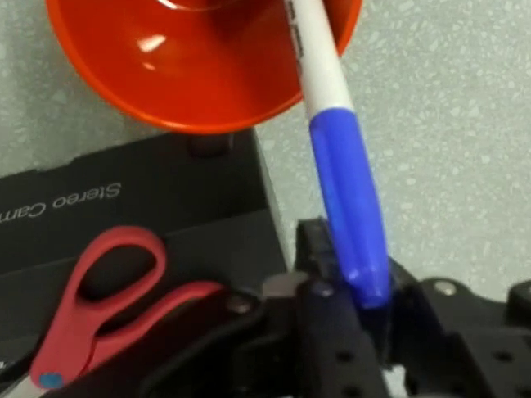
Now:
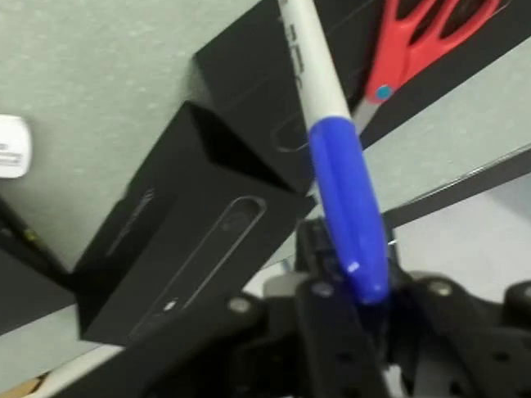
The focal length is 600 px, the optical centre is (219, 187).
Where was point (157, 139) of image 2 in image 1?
out of view
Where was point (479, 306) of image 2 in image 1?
on the gripper
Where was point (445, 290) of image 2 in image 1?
on the gripper
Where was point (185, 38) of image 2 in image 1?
out of view
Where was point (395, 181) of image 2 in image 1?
out of view
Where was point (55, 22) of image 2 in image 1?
out of view
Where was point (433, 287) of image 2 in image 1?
on the gripper
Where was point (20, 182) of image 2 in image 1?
out of view
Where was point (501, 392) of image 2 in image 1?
on the gripper
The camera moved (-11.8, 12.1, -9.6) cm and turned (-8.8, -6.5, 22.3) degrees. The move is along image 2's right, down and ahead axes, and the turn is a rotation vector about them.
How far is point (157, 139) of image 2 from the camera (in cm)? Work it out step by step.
In image 1: out of view, so can't triangulate
Depth ≈ 48.1 cm
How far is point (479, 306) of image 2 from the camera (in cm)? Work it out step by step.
In image 1: it moves with the camera, so can't triangulate
Depth ≈ 12.2 cm
